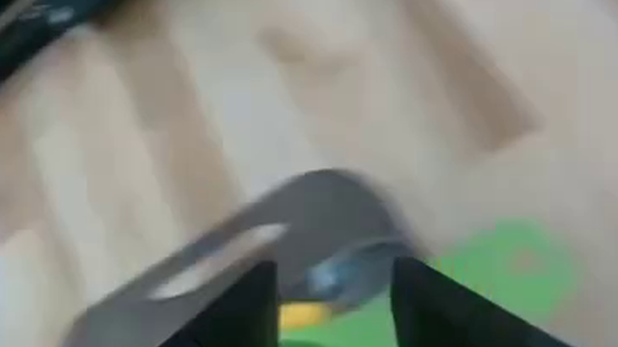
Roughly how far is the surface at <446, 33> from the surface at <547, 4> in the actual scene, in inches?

1.6

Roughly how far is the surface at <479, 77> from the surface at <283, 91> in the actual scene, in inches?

3.7

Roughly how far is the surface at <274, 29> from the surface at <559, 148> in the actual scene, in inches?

5.9

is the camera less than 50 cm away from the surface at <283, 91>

Yes.

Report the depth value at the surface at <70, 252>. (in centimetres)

30.5

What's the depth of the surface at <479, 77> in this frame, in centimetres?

24.1

